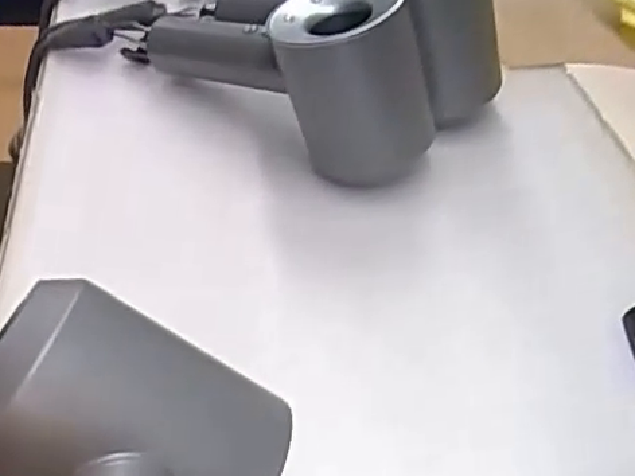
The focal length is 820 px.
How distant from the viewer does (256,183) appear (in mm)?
512

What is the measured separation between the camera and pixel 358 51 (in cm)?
41.6

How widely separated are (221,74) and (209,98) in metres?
0.03

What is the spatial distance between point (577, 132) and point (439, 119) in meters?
0.09

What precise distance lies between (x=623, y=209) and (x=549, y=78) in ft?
0.49

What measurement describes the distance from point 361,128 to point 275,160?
0.08 m

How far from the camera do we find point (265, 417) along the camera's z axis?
0.938ft

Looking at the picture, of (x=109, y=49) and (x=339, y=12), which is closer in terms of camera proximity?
(x=339, y=12)

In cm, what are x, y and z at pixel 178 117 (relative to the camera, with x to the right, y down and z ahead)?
(-9.8, -8.5, 57.8)

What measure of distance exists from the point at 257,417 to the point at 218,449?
19 mm

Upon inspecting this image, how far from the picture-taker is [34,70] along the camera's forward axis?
2.047 feet

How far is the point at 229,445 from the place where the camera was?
27.3 cm

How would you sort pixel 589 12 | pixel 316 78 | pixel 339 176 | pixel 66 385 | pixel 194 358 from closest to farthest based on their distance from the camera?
pixel 66 385
pixel 194 358
pixel 316 78
pixel 339 176
pixel 589 12

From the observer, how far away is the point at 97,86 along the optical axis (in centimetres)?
61.3

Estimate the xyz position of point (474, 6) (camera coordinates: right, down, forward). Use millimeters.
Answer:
(91, -134, 473)

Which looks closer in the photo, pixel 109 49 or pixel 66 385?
pixel 66 385

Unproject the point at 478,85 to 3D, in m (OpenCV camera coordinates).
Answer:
(0.100, -0.095, 0.507)

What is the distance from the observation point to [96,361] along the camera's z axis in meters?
0.27

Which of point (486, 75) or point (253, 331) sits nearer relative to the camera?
point (253, 331)

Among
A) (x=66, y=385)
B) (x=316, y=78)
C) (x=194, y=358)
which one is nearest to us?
(x=66, y=385)

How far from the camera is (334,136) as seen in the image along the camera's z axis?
46.1cm

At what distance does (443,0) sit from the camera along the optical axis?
468 mm

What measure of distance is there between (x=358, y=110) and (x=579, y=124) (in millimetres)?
173
